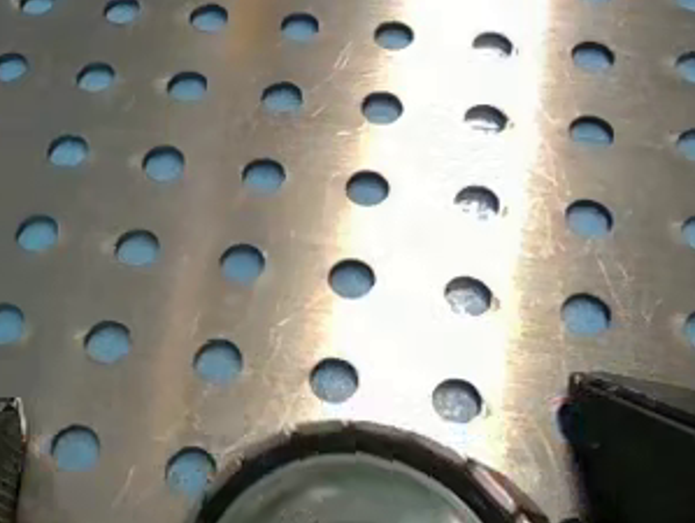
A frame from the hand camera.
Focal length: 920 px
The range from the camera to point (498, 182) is 5.5 inches.
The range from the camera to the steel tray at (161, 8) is 6.2 inches.
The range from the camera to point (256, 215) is 5.3 inches.
